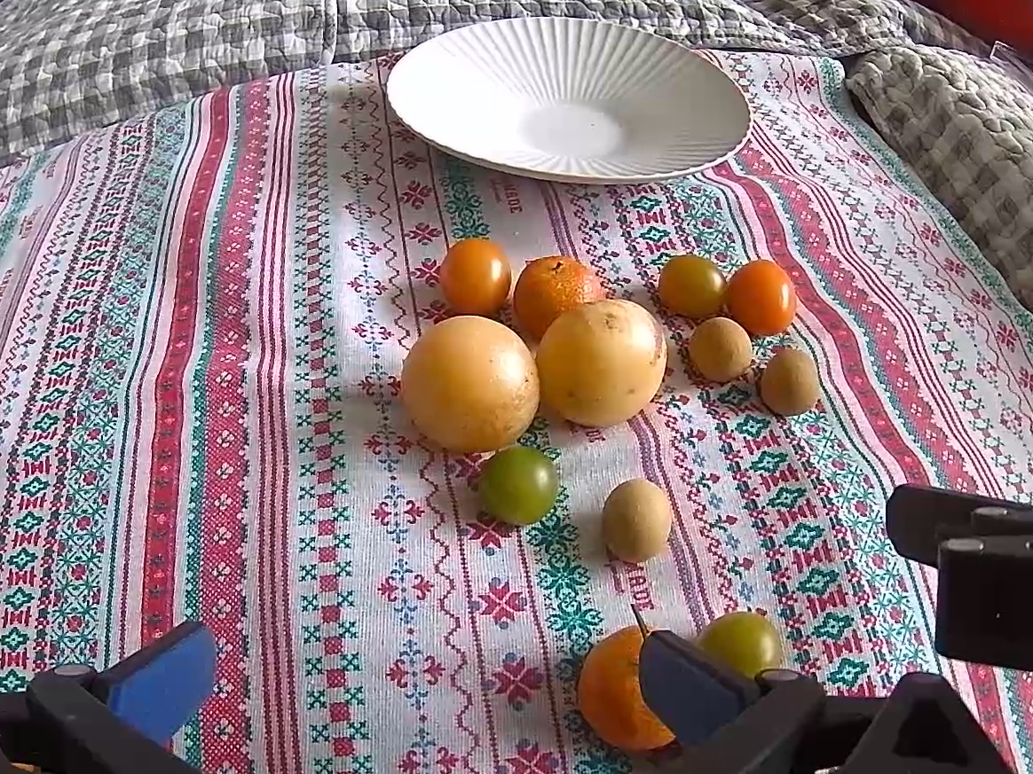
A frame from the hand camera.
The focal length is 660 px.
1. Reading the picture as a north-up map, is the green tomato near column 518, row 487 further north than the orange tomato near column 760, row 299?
no
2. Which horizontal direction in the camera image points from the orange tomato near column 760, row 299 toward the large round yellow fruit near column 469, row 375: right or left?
left
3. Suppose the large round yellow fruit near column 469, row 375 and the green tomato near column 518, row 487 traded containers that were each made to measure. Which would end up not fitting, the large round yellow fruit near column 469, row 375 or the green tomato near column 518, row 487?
the large round yellow fruit
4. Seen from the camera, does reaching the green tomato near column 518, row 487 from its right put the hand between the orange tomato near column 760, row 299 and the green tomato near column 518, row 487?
yes
